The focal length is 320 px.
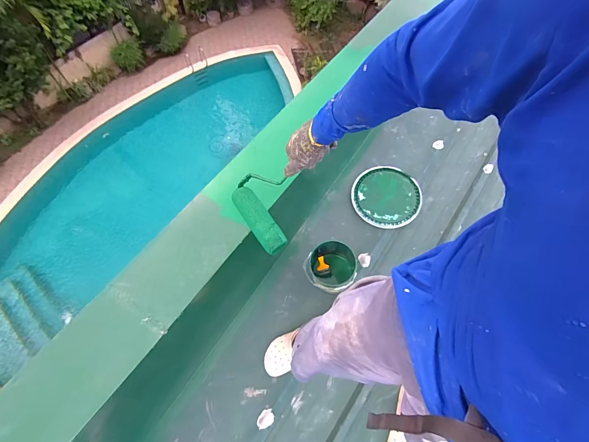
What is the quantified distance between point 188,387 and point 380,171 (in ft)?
4.084

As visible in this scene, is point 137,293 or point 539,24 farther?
point 137,293

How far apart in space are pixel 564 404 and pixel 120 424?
1382mm

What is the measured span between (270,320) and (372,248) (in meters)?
0.552

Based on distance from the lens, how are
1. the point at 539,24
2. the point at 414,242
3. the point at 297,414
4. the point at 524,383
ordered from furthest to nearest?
the point at 414,242
the point at 297,414
the point at 524,383
the point at 539,24

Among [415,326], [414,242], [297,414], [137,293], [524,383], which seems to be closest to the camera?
[524,383]

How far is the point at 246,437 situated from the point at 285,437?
0.145m

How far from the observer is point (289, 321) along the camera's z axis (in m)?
1.325

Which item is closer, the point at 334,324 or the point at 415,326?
the point at 415,326

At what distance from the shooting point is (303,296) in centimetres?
138.0

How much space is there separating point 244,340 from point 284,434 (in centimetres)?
37.3

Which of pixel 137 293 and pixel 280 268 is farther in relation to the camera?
pixel 280 268

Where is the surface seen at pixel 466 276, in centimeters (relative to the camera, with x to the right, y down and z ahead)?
(18.0, 5.8, 33.3)

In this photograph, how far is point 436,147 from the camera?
5.153 feet

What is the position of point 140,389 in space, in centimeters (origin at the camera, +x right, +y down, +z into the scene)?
(-58.1, 63.5, 120.1)

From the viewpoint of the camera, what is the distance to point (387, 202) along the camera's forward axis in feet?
4.812

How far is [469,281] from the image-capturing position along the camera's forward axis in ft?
1.054

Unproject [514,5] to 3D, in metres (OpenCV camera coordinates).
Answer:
(0.145, -0.142, 0.209)

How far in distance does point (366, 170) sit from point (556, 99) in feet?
4.656

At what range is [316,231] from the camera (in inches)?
57.25

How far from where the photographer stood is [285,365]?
1.226 meters

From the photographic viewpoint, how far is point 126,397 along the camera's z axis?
46.40 inches

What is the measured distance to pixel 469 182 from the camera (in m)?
1.541
